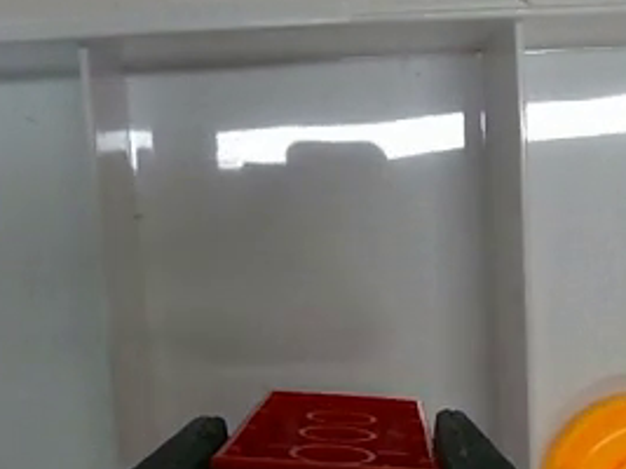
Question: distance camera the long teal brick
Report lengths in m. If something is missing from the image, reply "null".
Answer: null

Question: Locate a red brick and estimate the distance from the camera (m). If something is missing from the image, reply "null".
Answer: (329,460), 0.126 m

